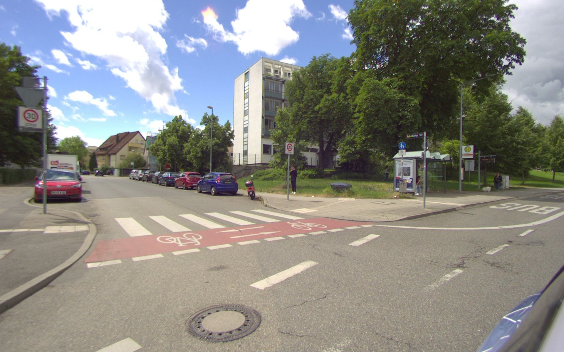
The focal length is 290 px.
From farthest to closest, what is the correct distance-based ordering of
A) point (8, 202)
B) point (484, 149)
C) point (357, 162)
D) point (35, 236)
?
1. point (357, 162)
2. point (484, 149)
3. point (8, 202)
4. point (35, 236)

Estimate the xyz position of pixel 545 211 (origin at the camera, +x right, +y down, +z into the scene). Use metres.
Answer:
(11.74, 1.64, 12.81)

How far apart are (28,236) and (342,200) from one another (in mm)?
12071

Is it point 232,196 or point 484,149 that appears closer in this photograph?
point 232,196

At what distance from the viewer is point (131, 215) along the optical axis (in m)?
9.93

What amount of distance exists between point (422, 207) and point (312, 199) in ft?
16.9

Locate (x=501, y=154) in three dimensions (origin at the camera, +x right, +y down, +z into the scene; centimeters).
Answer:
(2176, -171, 2837)

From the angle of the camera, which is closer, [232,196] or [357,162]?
[232,196]

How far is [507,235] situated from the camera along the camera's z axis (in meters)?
7.76

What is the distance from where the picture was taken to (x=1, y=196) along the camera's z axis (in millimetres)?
13992

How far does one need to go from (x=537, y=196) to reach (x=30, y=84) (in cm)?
2796

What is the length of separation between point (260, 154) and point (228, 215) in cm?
3676

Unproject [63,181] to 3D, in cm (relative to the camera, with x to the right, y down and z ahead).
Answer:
(-1003, 38, 1363)

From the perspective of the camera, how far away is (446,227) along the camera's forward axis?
28.8ft

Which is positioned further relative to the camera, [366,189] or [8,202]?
[366,189]

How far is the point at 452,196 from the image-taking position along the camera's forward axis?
55.0 ft

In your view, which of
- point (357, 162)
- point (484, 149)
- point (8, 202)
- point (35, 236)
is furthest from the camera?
point (357, 162)

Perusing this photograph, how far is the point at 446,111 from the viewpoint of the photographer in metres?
25.6

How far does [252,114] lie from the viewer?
49942 mm

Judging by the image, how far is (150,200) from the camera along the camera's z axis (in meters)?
14.8

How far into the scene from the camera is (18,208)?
32.1 feet

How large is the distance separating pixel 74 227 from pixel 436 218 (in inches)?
433

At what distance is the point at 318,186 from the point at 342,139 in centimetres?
947
